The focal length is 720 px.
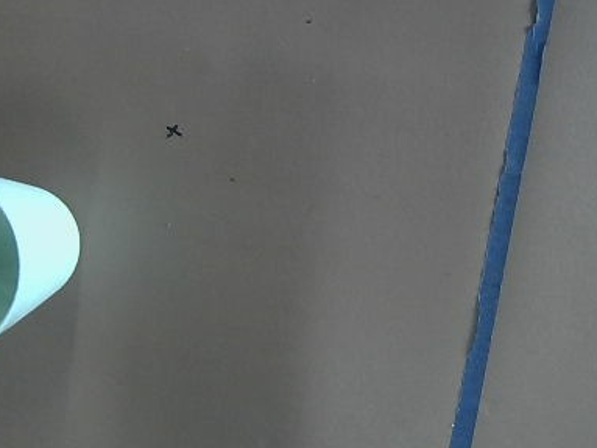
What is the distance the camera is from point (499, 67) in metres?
0.340

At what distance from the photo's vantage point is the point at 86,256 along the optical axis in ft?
1.191

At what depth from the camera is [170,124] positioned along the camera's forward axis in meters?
0.355

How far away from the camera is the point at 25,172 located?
1.188ft

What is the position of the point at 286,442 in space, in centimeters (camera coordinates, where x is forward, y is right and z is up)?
(36.2, -0.6, -10.7)

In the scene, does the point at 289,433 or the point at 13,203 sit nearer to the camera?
the point at 13,203

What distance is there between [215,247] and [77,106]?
9.7 centimetres

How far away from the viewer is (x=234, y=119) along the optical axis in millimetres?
352

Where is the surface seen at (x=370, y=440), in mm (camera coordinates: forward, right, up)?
(359, 35, -106)

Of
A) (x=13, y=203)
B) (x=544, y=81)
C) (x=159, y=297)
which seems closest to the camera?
(x=13, y=203)

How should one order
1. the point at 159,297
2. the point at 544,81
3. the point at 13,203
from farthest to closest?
the point at 159,297
the point at 544,81
the point at 13,203

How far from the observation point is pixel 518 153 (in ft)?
1.123

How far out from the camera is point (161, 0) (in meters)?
0.350

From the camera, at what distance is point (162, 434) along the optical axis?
1.203ft

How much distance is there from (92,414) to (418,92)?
226mm

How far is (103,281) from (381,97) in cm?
16.4

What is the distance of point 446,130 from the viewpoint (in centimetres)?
34.4

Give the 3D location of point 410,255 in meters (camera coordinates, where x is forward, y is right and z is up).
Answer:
(0.350, 0.055, -0.015)

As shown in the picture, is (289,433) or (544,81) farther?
(289,433)

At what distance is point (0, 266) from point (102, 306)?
5.3cm

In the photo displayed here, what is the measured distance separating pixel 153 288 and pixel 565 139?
213 millimetres

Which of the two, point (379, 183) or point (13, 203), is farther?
point (379, 183)

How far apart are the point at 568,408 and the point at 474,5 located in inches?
7.87
